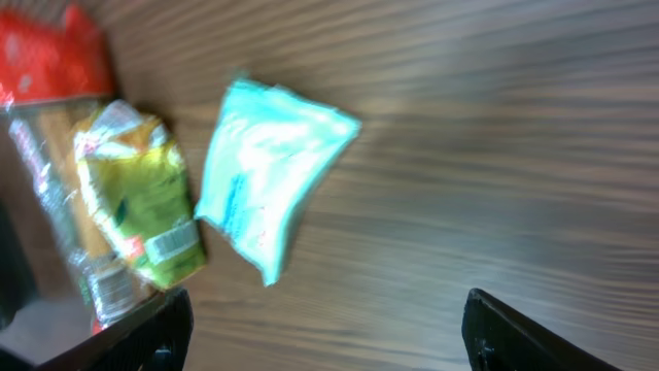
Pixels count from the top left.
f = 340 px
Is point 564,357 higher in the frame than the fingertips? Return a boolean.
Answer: False
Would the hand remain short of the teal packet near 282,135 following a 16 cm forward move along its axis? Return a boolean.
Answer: False
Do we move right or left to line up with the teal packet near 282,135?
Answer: Left
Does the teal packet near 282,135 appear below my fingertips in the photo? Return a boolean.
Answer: False
